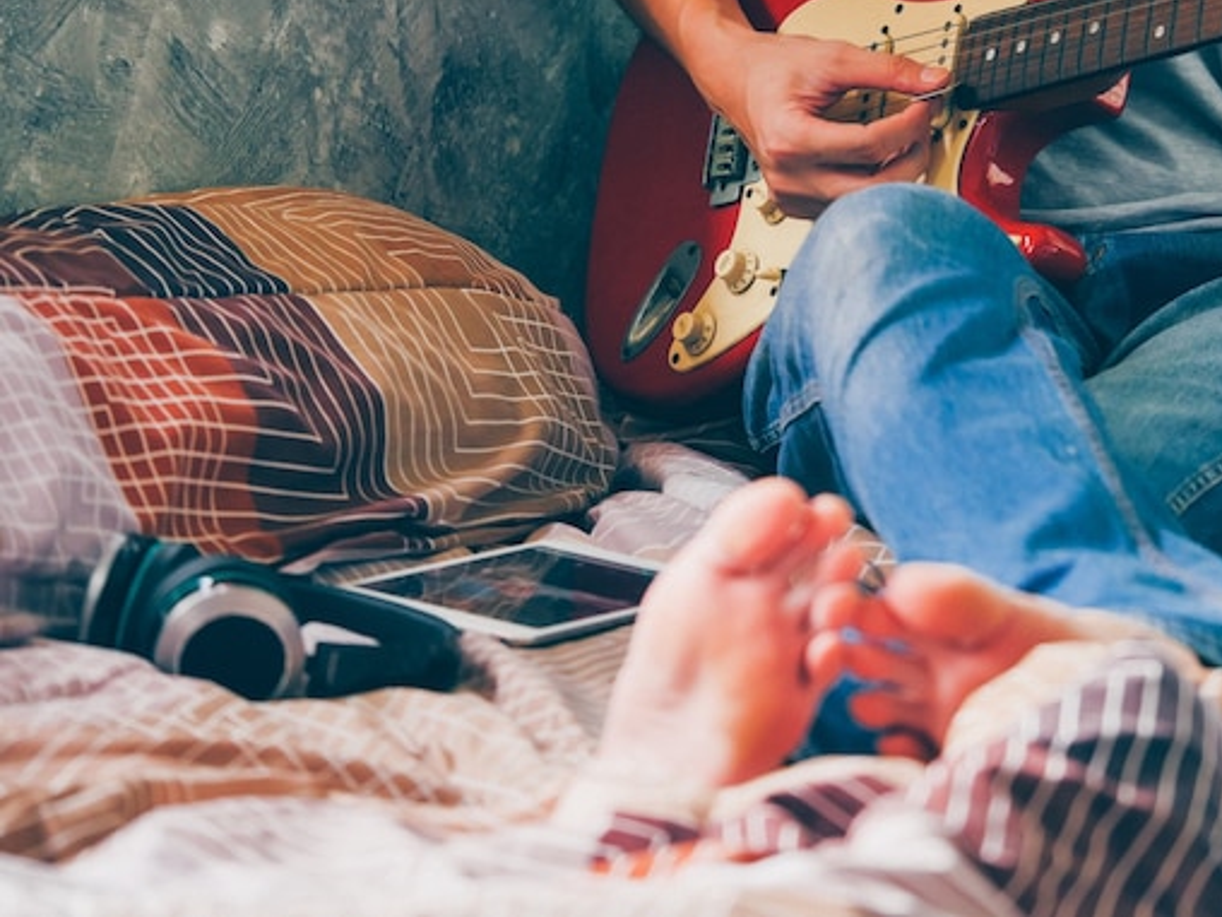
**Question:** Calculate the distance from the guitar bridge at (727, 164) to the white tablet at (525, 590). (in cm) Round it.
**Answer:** ~62 cm

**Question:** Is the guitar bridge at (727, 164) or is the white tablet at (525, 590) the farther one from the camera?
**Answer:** the guitar bridge

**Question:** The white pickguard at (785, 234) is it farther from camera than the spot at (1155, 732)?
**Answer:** yes

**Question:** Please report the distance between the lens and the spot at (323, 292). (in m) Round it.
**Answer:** ~1.86 m

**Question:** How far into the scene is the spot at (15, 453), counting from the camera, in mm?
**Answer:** ~1585 mm

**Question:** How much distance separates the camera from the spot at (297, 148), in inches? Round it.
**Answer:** ~84 in

